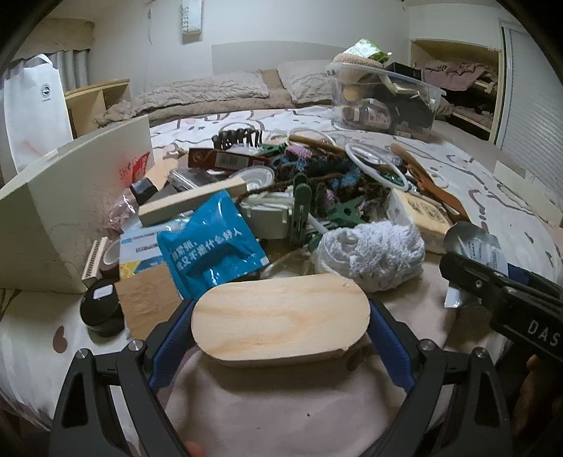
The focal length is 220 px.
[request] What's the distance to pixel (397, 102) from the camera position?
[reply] 47.1 centimeters
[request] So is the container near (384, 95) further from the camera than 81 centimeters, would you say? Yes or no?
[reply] No
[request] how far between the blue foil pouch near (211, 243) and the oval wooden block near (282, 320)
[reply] 6.8 centimeters
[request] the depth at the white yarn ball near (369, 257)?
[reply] 12.1 centimeters
